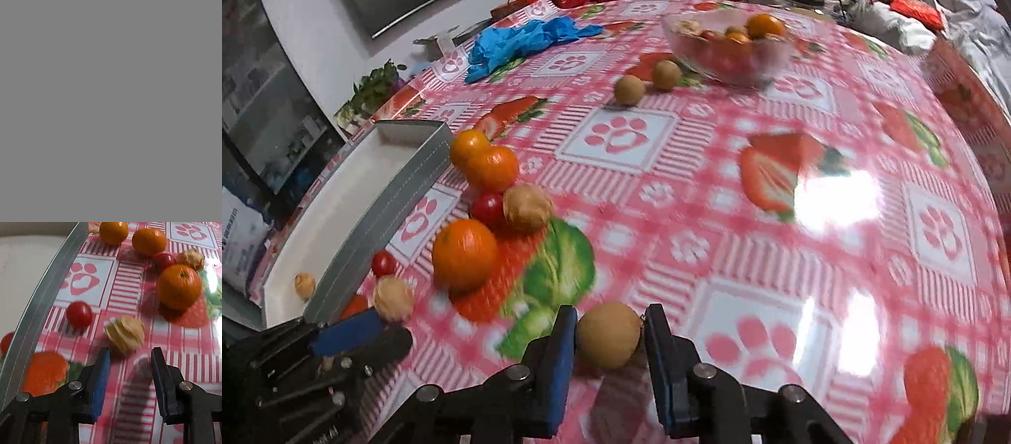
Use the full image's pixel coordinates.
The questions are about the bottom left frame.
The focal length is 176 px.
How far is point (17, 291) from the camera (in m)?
0.15
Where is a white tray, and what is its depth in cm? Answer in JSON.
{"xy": [49, 289], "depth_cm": 13.3}
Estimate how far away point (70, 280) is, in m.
0.17
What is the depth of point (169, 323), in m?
0.15
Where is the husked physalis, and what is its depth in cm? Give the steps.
Position in the image: (125, 333)
Endpoints: (117, 317), (137, 350)
Size in the image = √((137 - 117)² + (350 - 317)²) = 39 px
True size ≈ 2.7 cm
Depth = focal length × true size / size in the image = 176 × 2.7 / 39 = 12.2 cm
